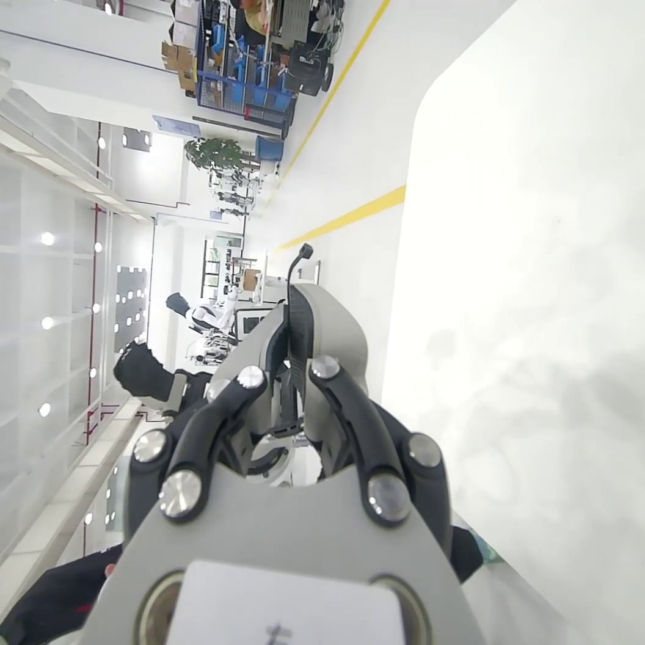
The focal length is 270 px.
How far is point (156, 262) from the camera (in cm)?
683.7
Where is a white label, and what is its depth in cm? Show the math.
Position in the image: (224, 605)
Edge pixels: (178, 602), (398, 602)
Apparent size = 398 - 178 = 220 px
Physical size ~ 3.6 cm
Distance from the camera = focal length * physical size / apparent size = 270 * 3.6 / 220 = 4.4 cm
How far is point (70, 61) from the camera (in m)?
3.944
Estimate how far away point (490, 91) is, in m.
0.329
